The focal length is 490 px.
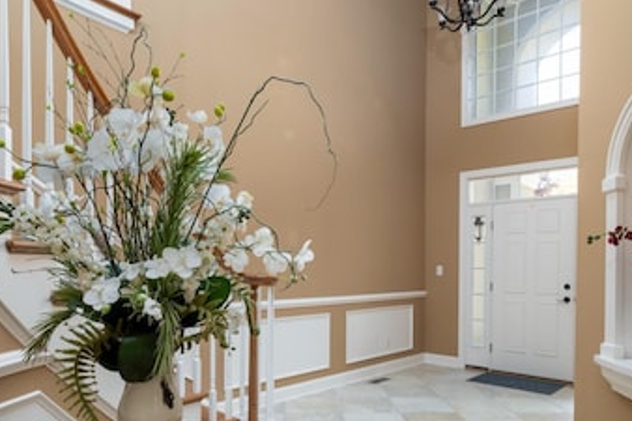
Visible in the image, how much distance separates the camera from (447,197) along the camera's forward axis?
224 inches

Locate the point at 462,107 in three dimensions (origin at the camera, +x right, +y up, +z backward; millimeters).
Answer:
(1629, 1091, -5709)

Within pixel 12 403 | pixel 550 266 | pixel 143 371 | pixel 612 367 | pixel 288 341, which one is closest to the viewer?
pixel 143 371

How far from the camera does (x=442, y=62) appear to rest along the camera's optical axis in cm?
593

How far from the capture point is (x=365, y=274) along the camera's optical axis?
194 inches

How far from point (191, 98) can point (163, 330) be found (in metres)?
2.97

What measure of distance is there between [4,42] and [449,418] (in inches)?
141

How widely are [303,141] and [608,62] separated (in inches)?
108

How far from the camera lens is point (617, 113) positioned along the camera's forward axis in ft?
6.17

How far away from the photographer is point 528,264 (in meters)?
5.10

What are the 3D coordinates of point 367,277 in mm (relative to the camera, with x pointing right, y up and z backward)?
(523, -723, -4959)

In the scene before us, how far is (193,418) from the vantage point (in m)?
2.25

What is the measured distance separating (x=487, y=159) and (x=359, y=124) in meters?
1.49

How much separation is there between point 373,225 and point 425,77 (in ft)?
6.75

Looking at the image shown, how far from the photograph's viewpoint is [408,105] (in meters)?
5.77

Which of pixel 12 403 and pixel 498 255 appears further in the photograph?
pixel 498 255

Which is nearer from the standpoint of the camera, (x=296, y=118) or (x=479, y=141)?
(x=296, y=118)

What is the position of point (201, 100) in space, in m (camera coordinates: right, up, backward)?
(-0.85, 0.77, -3.68)

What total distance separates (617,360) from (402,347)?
3.76m

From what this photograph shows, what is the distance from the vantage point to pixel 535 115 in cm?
520

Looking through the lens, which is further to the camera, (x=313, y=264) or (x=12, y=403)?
(x=313, y=264)

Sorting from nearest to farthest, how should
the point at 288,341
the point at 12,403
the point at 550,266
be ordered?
the point at 12,403 < the point at 288,341 < the point at 550,266

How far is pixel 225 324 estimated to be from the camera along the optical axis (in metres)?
0.96
